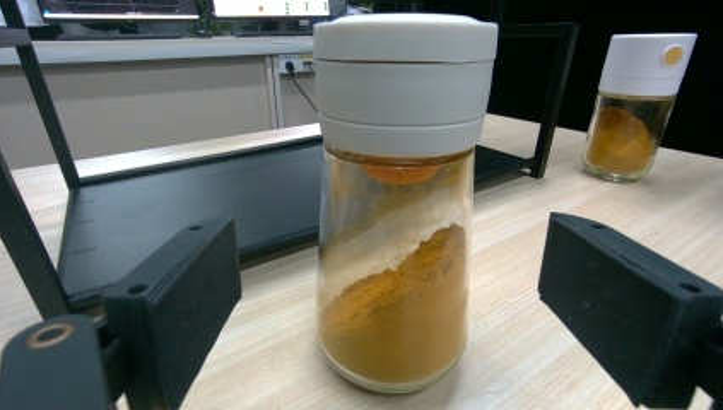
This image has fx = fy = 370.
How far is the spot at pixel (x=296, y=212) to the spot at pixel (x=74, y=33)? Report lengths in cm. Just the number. 180.2
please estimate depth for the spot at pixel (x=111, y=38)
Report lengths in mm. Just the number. 1495
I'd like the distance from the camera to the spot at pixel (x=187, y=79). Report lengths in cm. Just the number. 138.3
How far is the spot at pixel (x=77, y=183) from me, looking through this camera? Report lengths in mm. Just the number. 317
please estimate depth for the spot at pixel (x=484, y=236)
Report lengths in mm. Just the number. 271
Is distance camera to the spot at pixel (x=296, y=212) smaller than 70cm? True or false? true
